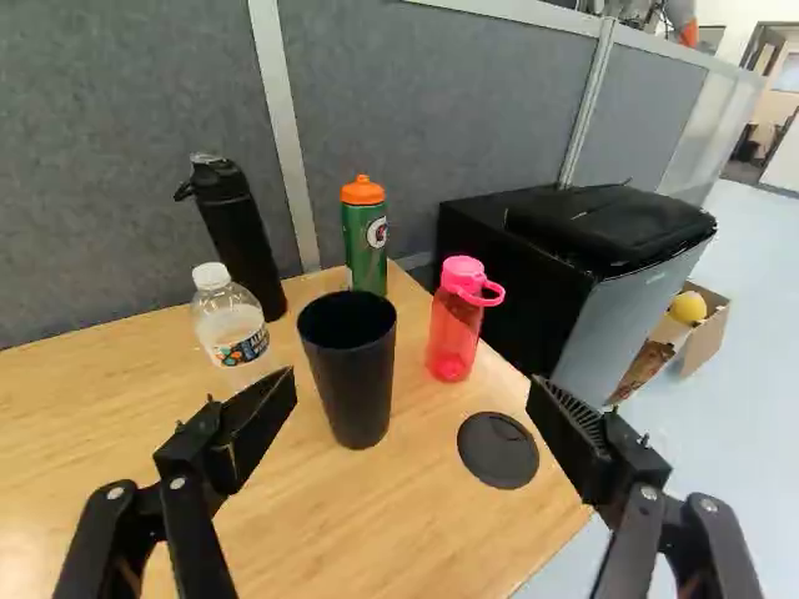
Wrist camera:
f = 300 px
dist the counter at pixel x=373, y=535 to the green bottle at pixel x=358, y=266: 37 cm
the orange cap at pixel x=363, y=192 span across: 7 cm
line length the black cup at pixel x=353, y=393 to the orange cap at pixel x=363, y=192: 31 cm
